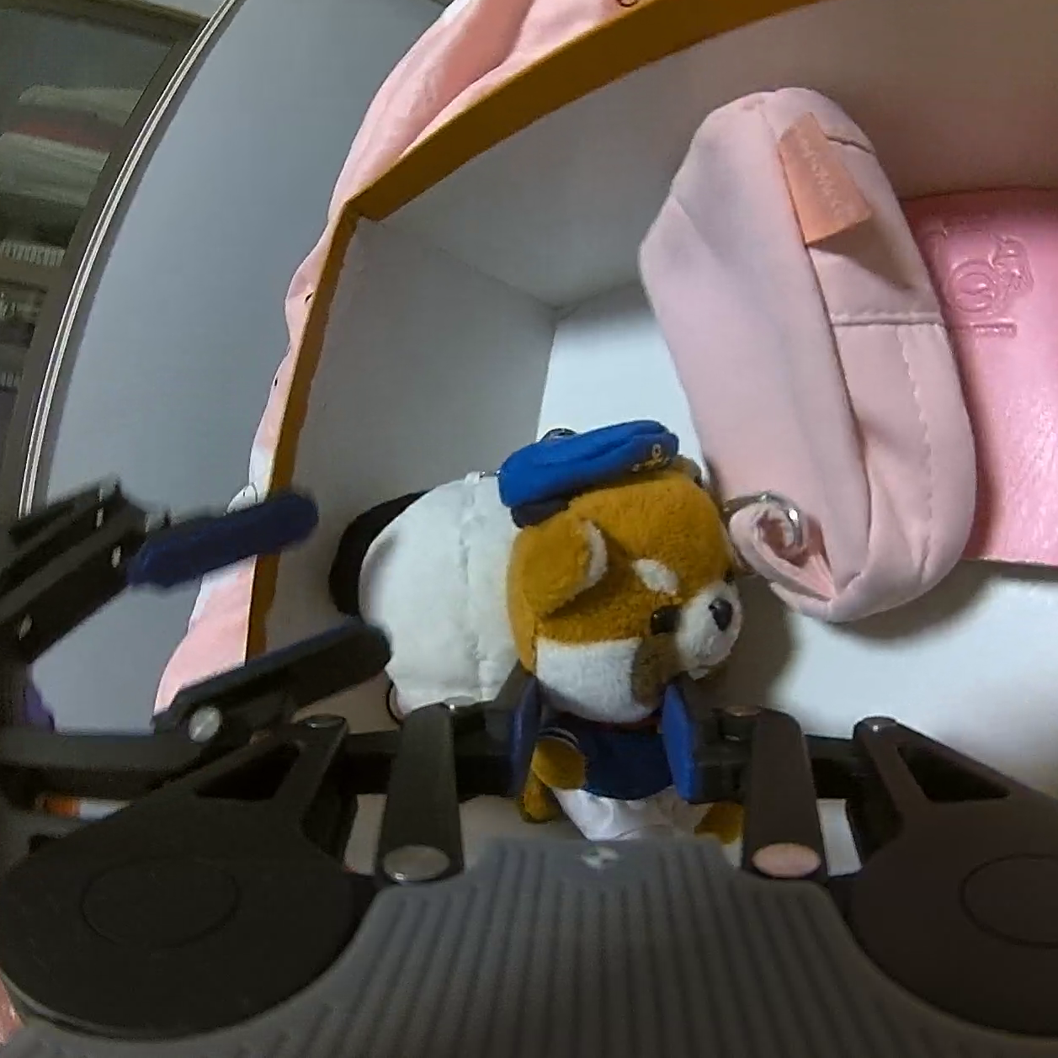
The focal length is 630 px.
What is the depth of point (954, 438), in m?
0.100
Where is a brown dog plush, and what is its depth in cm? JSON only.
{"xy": [620, 588], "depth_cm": 12.2}
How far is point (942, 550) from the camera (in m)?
0.104
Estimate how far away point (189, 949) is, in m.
0.038
